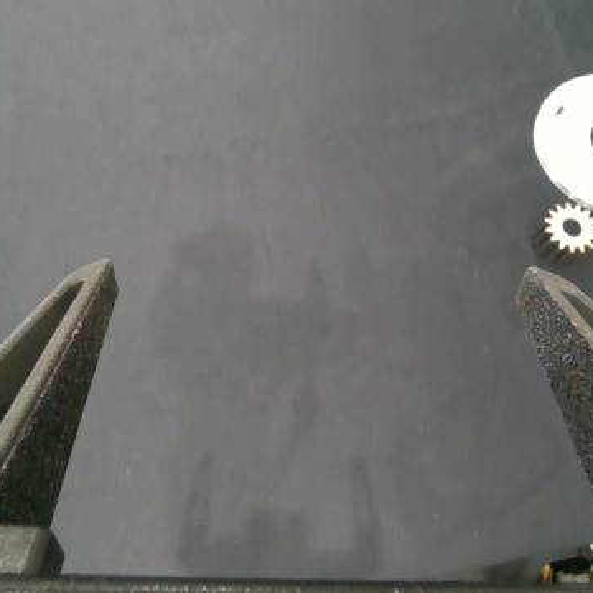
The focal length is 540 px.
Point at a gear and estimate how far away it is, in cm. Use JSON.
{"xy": [567, 236], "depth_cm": 40.5}
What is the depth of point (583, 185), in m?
0.441
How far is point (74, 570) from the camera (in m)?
0.348
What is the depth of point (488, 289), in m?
0.416
